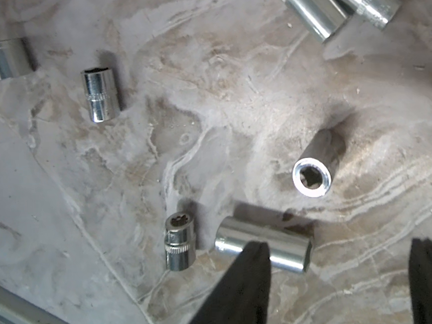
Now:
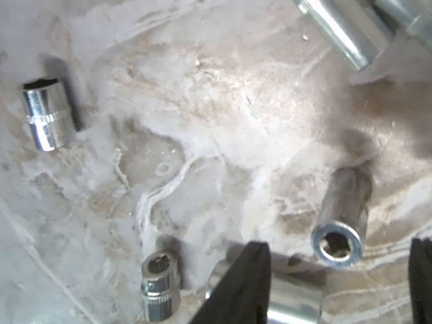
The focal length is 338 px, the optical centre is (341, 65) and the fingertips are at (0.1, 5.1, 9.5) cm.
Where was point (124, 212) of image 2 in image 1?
[153, 179]
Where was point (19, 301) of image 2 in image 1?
[64, 269]
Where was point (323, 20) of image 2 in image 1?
[297, 5]
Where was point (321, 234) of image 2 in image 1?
[299, 169]
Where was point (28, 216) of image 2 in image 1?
[77, 188]
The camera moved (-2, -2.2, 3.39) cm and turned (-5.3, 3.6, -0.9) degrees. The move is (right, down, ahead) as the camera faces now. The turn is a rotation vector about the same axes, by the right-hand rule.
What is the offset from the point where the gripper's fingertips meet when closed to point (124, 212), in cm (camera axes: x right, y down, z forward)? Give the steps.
Match in image 1: (153, 179)
Lens distortion: small
With the camera's turn undone = (153, 179) rotated by (5.3, -3.6, 0.9) degrees = (128, 146)
Parallax in y = 146 - 212 = -66 px
Pixels from centre = 146 - 65 = 81 px
Depth = (focal length × move down - pixels from centre × move ahead) / parallax = (338 × (-2.2) - 81 × 3.39) / (-66) = (-743.6 - 274.59) / (-66) = -1018.19 / (-66) = 15.4 cm
Right of the camera ≈ -9.9 cm
Down from the camera ≈ 6.3 cm
Offset = (right, down, depth) - fingertips = (-9.9, 6.3, 15.4) - (0.1, 5.1, 9.5) = (-10.0, 1.2, 5.9) cm
If I closed now, would that point be between the fingertips? no
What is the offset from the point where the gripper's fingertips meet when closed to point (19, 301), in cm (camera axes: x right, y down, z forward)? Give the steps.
Match in image 1: (64, 269)
Lens distortion: small
With the camera's turn undone = (64, 269) rotated by (5.3, -3.6, 0.9) degrees = (39, 234)
Parallax in y = 234 - 301 = -67 px
Pixels from centre = 234 - 65 = 169 px
Depth = (focal length × move down - pixels from centre × move ahead) / parallax = (338 × (-2.2) - 169 × 3.39) / (-67) = (-743.6 - 572.91) / (-67) = -1316.51 / (-67) = 19.6 cm
Right of the camera ≈ -18.7 cm
Down from the camera ≈ 12.7 cm
Offset = (right, down, depth) - fingertips = (-18.7, 12.7, 19.6) - (0.1, 5.1, 9.5) = (-18.8, 7.6, 10.1) cm
If I closed now, would that point be between the fingertips? no
